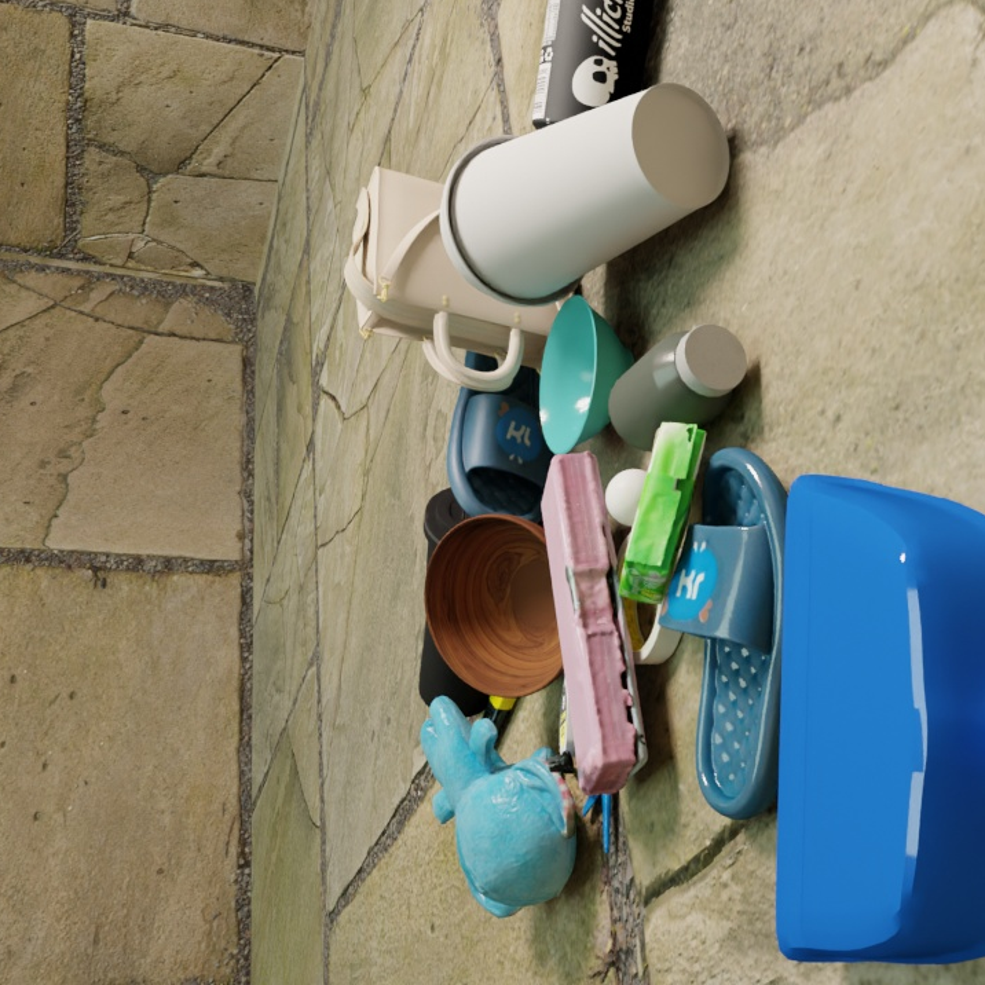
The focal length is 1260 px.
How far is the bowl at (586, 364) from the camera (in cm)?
96.6
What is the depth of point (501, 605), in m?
0.989
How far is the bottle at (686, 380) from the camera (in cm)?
80.8
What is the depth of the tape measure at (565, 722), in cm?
97.0
